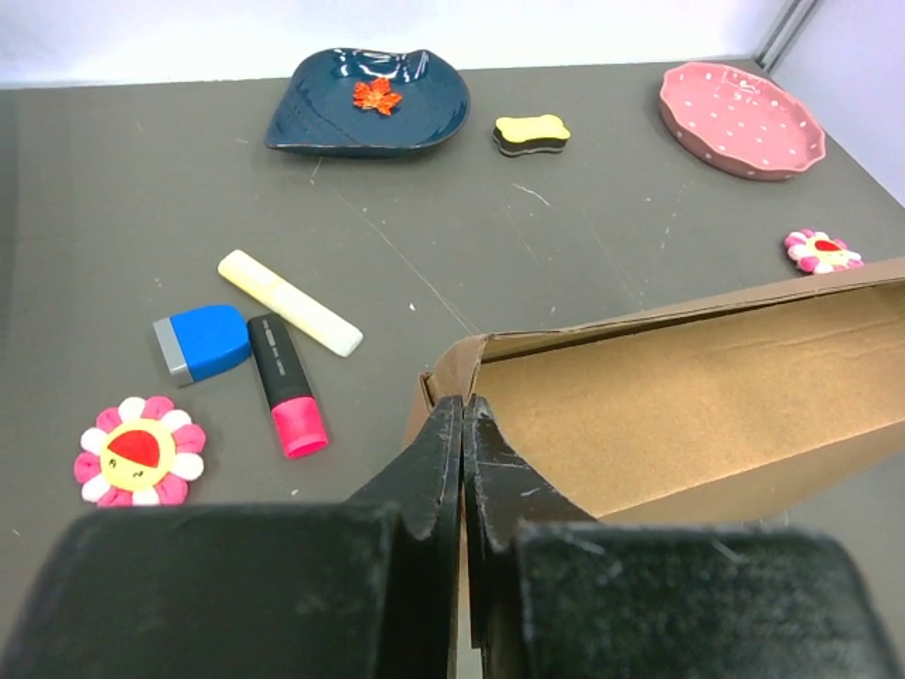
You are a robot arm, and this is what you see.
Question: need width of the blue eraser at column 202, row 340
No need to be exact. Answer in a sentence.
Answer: In reality, the blue eraser at column 202, row 340 is 2 inches wide.

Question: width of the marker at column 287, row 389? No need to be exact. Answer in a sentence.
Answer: Width-wise, the marker at column 287, row 389 comes in at 1 inch.

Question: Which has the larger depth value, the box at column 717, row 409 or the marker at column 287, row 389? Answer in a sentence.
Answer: As for the box at column 717, row 409 and the marker at column 287, row 389, the farther away is the marker.

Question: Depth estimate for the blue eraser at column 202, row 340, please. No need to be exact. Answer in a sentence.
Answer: The distance between the camera and the blue eraser at column 202, row 340 comes out to 14 inches.

